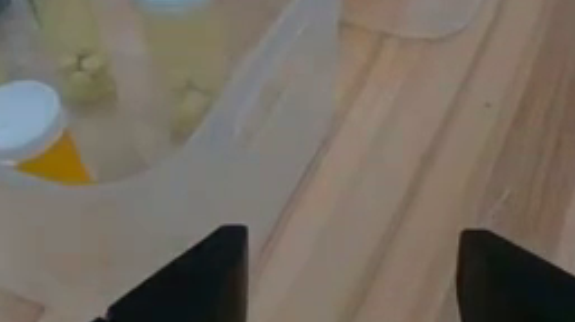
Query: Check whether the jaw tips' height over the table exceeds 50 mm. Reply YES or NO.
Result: YES
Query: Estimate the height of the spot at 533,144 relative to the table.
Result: 0 mm
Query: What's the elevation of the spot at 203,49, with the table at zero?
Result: 41 mm
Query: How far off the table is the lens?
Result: 196 mm
